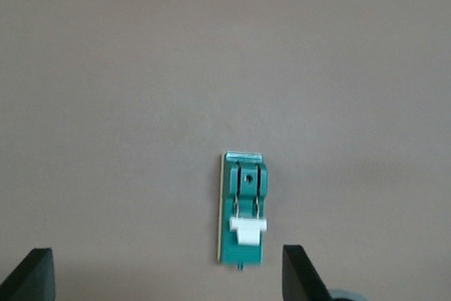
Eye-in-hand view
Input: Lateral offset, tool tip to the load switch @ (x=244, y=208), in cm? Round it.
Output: 6 cm right
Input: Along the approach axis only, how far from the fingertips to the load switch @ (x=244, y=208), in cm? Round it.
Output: Around 24 cm
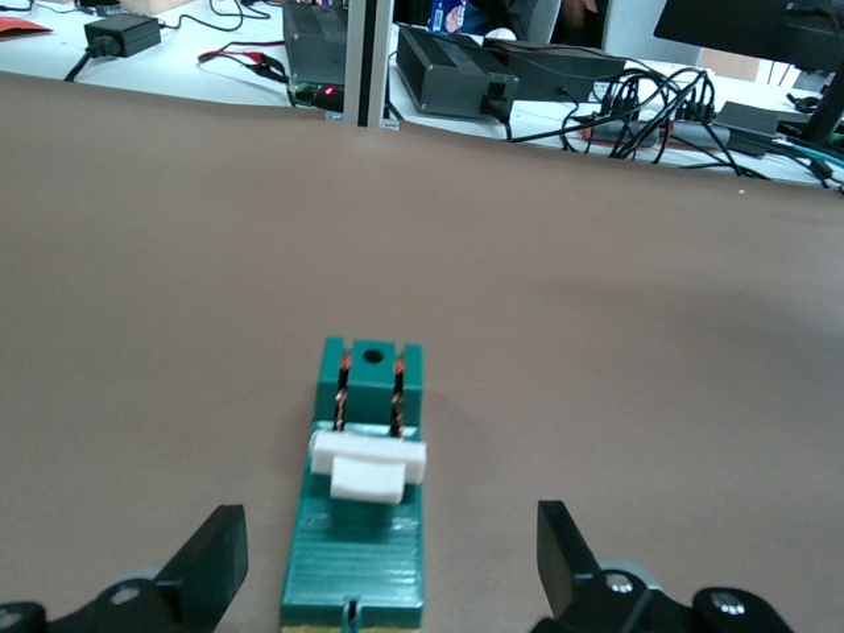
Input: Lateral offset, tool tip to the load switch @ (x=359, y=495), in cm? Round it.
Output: 1 cm left
